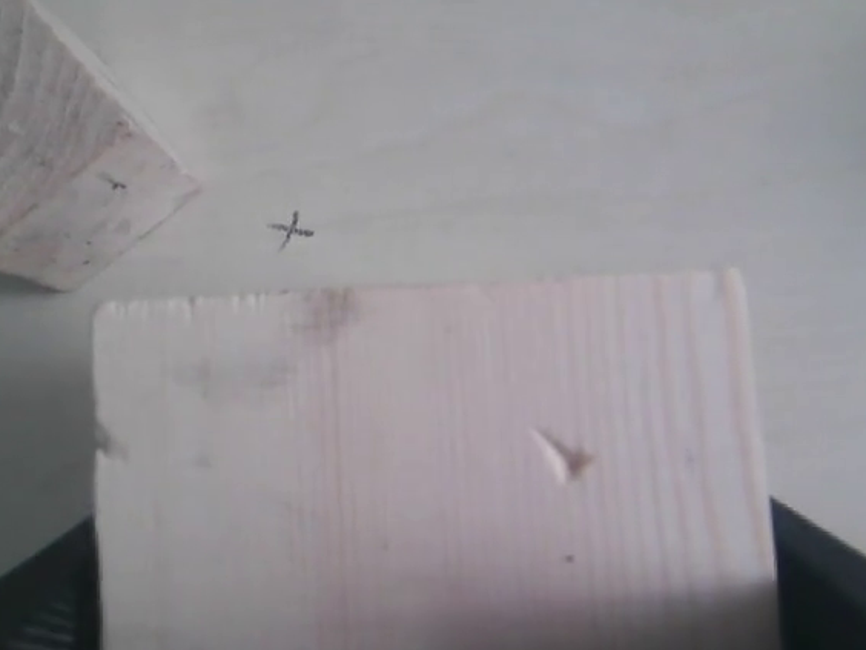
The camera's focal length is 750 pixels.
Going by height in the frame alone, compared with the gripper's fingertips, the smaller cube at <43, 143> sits higher.
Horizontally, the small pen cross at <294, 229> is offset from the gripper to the left.
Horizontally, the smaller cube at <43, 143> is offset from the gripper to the left.
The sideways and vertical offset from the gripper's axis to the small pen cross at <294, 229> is 32 mm left and 33 mm up.
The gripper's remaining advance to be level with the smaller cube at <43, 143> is 40 mm.
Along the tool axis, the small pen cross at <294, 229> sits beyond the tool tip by 73 mm.
